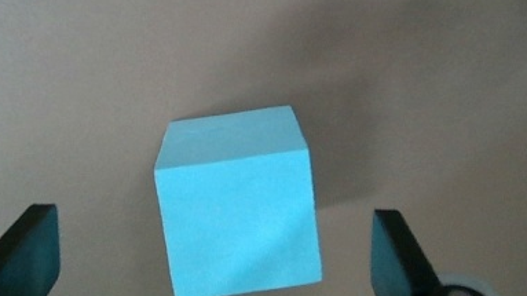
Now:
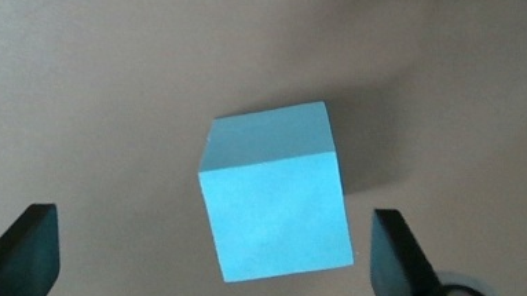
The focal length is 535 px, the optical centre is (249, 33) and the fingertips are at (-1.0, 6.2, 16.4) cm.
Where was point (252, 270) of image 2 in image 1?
[208, 286]
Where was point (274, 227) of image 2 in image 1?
[236, 237]
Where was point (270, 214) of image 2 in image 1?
[232, 221]
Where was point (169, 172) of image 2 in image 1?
[118, 180]
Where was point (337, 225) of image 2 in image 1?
[307, 234]
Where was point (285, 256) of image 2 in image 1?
[247, 269]
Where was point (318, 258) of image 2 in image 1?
[283, 271]
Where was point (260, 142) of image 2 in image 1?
[223, 142]
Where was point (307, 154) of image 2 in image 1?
[276, 153]
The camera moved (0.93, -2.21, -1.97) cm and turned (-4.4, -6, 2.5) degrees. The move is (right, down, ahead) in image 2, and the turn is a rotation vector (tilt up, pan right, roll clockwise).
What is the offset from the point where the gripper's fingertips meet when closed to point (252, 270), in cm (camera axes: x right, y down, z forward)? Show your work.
Same point in image 1: (208, 286)
Lens distortion: small
With the camera's turn undone = (208, 286) rotated by (4.4, 6, -2.5) degrees = (274, 237)
Parallax in y = 237 - 270 = -33 px
Pixels from centre = 237 - 33 = 204 px
Depth = (focal length * move down - pixels from centre * move ahead) / parallax = (535 * (-2.21) - 204 * (-1.97)) / (-33) = (-1182.35 - (-401.88)) / (-33) = -780.47 / (-33) = 23.7 cm
Right of the camera = (x - centre x) * depth / focal length = (252 - 249) * 23.7 / 535 = 0.1 cm
Down from the camera = (y - centre y) * depth / focal length = (270 - 33) * 23.7 / 535 = 10.5 cm
From the fingertips = (right, down, depth) - fingertips = (0.1, 10.5, 23.7) - (-1.0, 6.2, 16.4) = (1.1, 4.3, 7.3) cm
Would the fingertips close on that exact spot? no
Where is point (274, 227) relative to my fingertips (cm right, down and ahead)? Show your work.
Same point in image 1: (236, 237)
Lens distortion: small
With the camera's turn undone = (236, 237) rotated by (4.4, 6, -2.5) degrees = (300, 191)
Parallax in y = 191 - 227 = -36 px
Pixels from centre = 191 - 33 = 158 px
Depth = (focal length * move down - pixels from centre * move ahead) / parallax = (535 * (-2.21) - 158 * (-1.97)) / (-36) = (-1182.35 - (-311.26)) / (-36) = -871.09 / (-36) = 24.2 cm
Right of the camera = (x - centre x) * depth / focal length = (274 - 249) * 24.2 / 535 = 1.1 cm
Down from the camera = (y - centre y) * depth / focal length = (227 - 33) * 24.2 / 535 = 8.8 cm
From the fingertips = (right, down, depth) - fingertips = (1.1, 8.8, 24.2) - (-1.0, 6.2, 16.4) = (2.1, 2.6, 7.8) cm
Would the fingertips close on that exact spot? no
